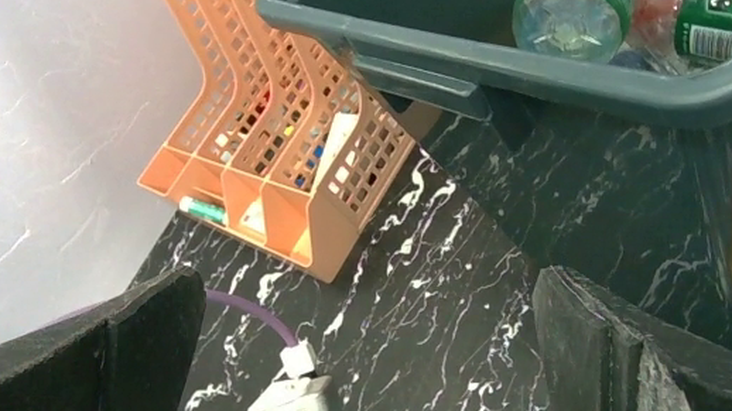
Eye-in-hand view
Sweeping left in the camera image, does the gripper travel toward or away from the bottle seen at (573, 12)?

away from

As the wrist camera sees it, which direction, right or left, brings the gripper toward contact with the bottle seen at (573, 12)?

right

